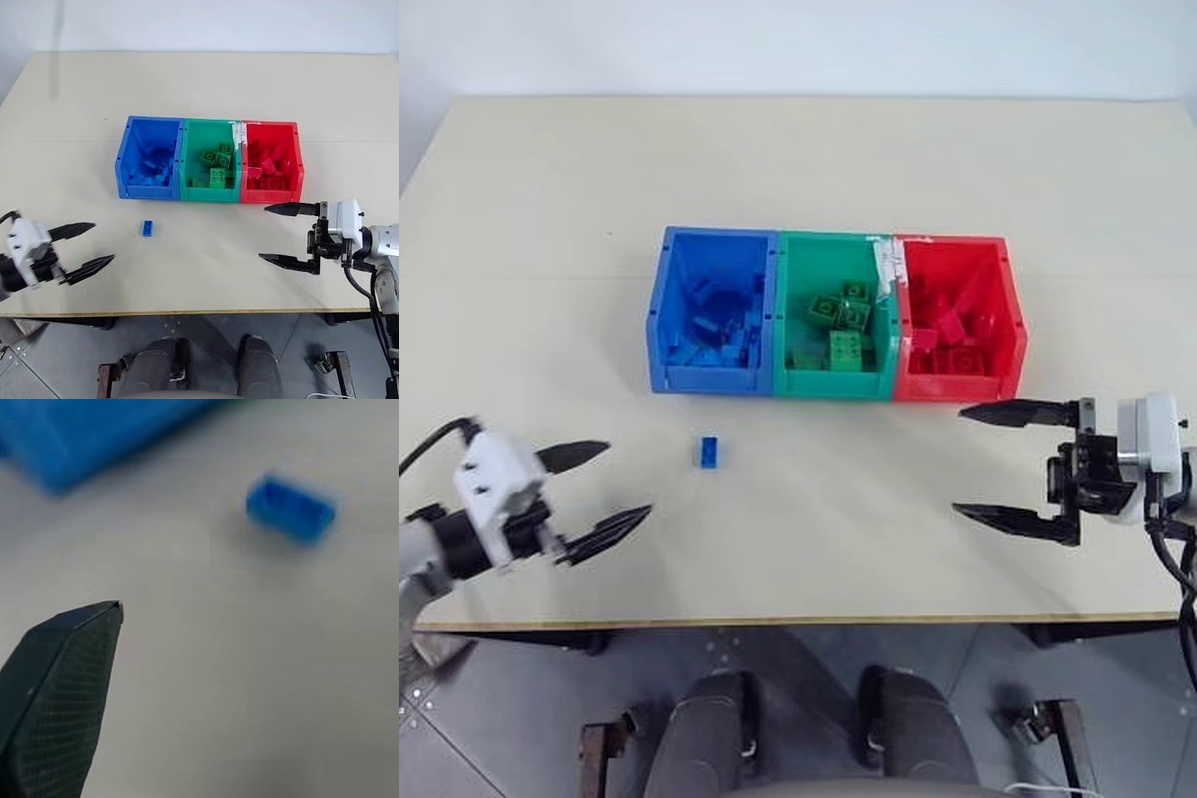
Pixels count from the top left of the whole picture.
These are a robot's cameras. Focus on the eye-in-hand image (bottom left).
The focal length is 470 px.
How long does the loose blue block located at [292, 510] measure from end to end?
Around 3 cm, longest side.
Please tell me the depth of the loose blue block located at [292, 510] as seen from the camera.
It's 17 cm away.
